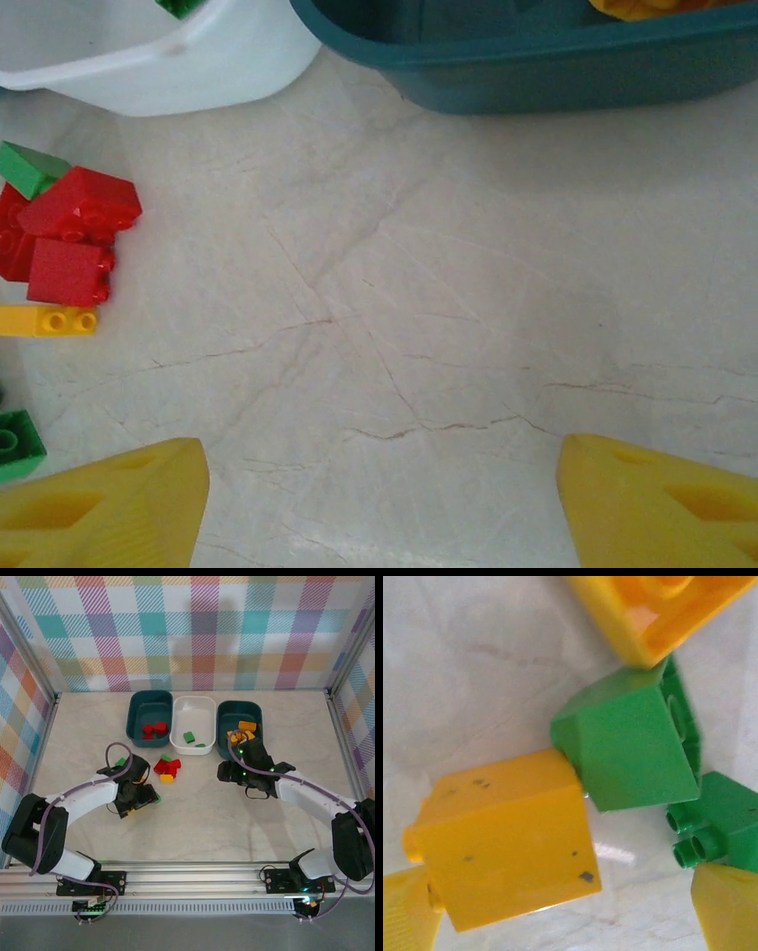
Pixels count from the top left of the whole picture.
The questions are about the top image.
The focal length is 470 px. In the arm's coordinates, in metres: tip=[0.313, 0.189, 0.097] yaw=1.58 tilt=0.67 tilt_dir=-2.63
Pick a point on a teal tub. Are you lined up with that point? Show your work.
Teal tub: pixel (535, 48)
Spot straight below the gripper: (463, 404)
Error right in the picture: about 0.033 m
Error up in the picture: about 0.090 m
Picture right, in the arm's axes = (cos(yaw), sin(yaw)) = (cos(1.58), sin(1.58)) = (-0.009, 1.000)
Picture up, in the arm's axes = (-sin(yaw), cos(yaw)) = (-1.000, -0.009)
Move = error right * picture right + error up * picture up = 0.033 * (-0.009, 1.000) + 0.090 * (-1.000, -0.009) = (-0.090, 0.032) m
Target = tip + move = (0.313, 0.189) + (-0.090, 0.032) = (0.223, 0.221) m
Distance to move = sqrt((-0.090)^2 + 0.032^2) = 0.096 m
Lined up (within 0.02 m)? 0.096 >= 0.02, so no
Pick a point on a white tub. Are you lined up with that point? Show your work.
White tub: pixel (154, 48)
Spot straight below the gripper: (463, 404)
Error right in the picture: about -0.085 m
Error up in the picture: about 0.120 m
Picture right, in the arm's axes = (cos(yaw), sin(yaw)) = (cos(1.58), sin(1.58)) = (-0.009, 1.000)
Picture up, in the arm's axes = (-sin(yaw), cos(yaw)) = (-1.000, -0.009)
Move = error right * picture right + error up * picture up = -0.085 * (-0.009, 1.000) + 0.120 * (-1.000, -0.009) = (-0.119, -0.086) m
Target = tip + move = (0.313, 0.189) + (-0.119, -0.086) = (0.194, 0.103) m
Distance to move = sqrt((-0.119)^2 + (-0.086)^2) = 0.147 m
Lined up (within 0.02 m)? 0.147 >= 0.02, so no
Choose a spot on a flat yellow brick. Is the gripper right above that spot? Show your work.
Flat yellow brick: pixel (48, 318)
Spot straight below the gripper: (463, 404)
Error right in the picture: about -0.193 m
Error up in the picture: about 0.035 m
Picture right, in the arm's axes = (cos(yaw), sin(yaw)) = (cos(1.58), sin(1.58)) = (-0.009, 1.000)
Picture up, in the arm's axes = (-sin(yaw), cos(yaw)) = (-1.000, -0.009)
Move = error right * picture right + error up * picture up = -0.193 * (-0.009, 1.000) + 0.035 * (-1.000, -0.009) = (-0.033, -0.193) m
Target = tip + move = (0.313, 0.189) + (-0.033, -0.193) = (0.280, -0.004) m
Distance to move = sqrt((-0.033)^2 + (-0.193)^2) = 0.196 m
Lined up (within 0.02 m)? 0.196 >= 0.02, so no
